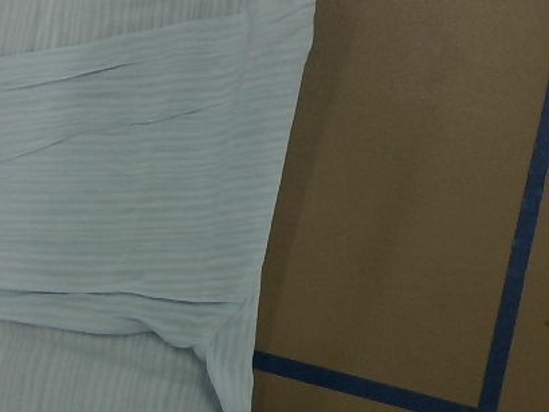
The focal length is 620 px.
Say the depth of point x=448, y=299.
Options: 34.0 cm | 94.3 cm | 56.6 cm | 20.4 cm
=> 34.0 cm
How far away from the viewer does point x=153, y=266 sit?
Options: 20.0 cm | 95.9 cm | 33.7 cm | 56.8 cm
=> 33.7 cm
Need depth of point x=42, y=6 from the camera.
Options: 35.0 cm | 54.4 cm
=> 35.0 cm
